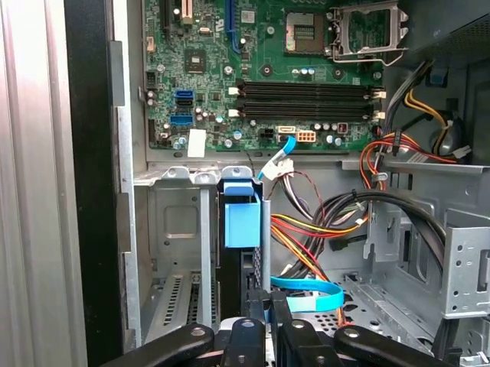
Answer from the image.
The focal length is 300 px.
Tell me whether the blue latch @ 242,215 needs to go down or up in the image to reach the motherboard @ 240,70.
Answer: Up.
Versus the blue latch, is the motherboard @ 240,70 closer or farther in camera depth?
Answer: Farther.
Is a finger opening of 0.04 meters wide enough for the blue latch? Reply YES or NO.
Answer: YES.
